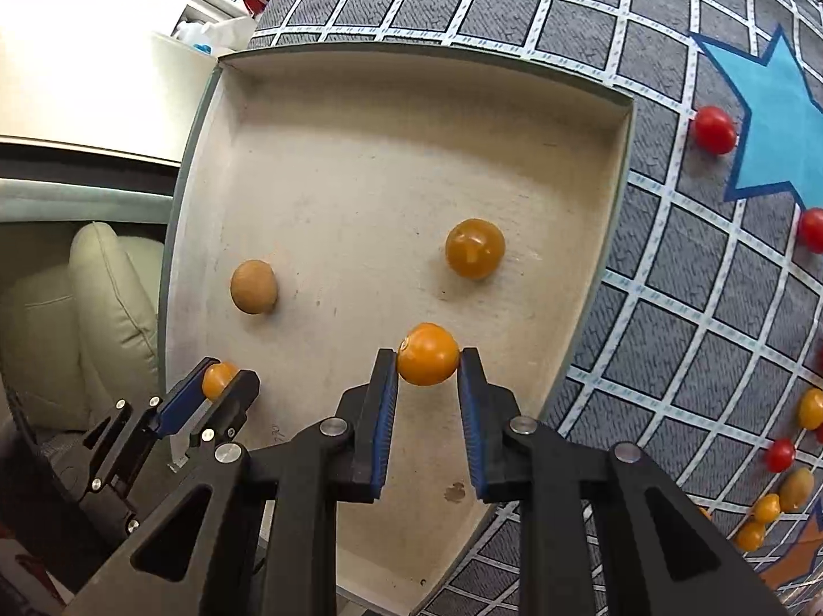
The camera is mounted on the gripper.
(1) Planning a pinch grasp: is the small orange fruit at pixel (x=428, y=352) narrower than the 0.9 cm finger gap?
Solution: Nope
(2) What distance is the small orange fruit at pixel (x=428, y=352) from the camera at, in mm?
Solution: 114 mm
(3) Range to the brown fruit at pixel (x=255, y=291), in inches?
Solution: 6.1 in
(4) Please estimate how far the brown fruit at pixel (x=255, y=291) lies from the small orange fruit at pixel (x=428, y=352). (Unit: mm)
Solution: 94 mm
